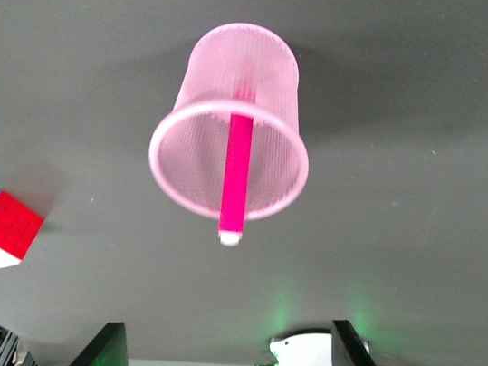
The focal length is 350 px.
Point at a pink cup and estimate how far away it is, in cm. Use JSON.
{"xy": [191, 194], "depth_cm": 22.8}
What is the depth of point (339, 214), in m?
0.374
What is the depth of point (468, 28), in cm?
22.2
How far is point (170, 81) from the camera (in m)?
0.265
